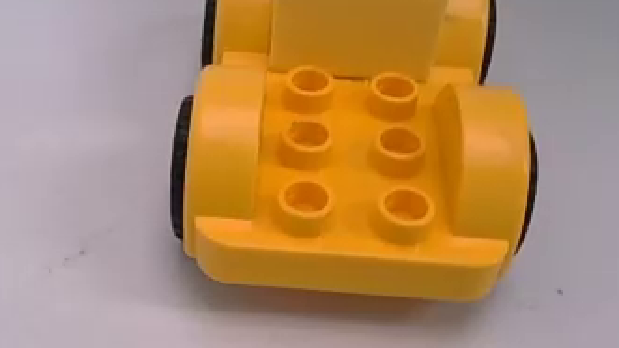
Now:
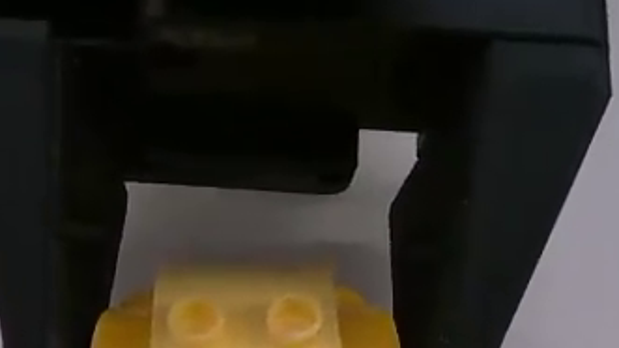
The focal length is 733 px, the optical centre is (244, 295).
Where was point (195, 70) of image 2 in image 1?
out of view
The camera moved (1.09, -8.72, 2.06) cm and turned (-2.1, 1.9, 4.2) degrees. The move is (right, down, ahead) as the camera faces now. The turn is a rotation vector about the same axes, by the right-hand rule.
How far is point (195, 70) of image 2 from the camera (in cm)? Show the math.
Same point in image 1: out of view, so can't triangulate
Depth ≈ 11.6 cm
